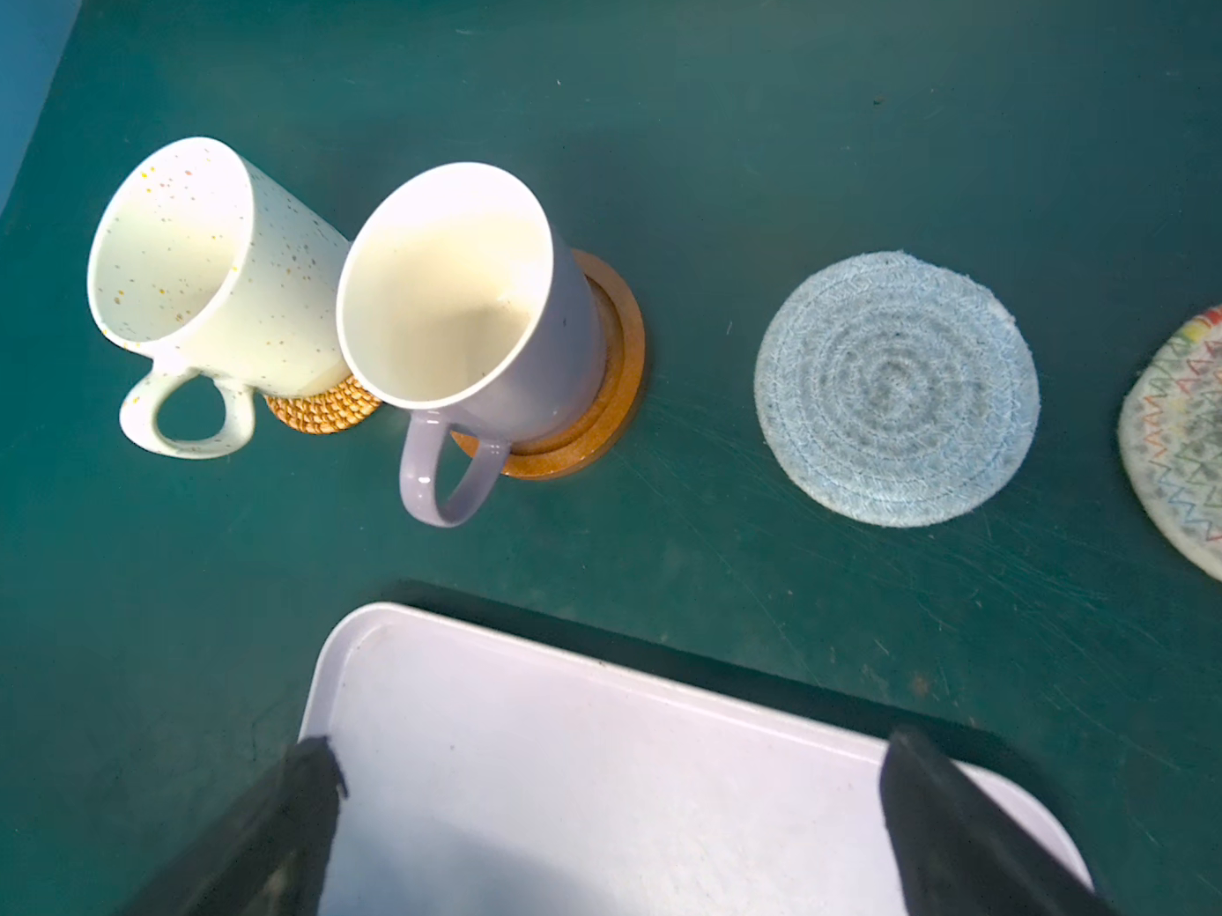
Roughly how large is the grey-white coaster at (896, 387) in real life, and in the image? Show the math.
Physical span ≈ 10.6 cm
Edges: (849, 517), (944, 268)
Span in pixels = √((944 - 849)² + (517 - 268)²) = 267 px
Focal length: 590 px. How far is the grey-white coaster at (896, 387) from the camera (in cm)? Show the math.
Distance = focal length × physical span / span in pixels = 590 × 10.6 / 267 = 23.4 cm
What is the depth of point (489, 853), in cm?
25.2
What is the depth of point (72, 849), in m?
0.311
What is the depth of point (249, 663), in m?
0.306
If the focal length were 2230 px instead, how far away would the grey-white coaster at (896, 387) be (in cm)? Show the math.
Distance = focal length × physical span / span in pixels = 2230 × 10.6 / 267 = 88.5 cm
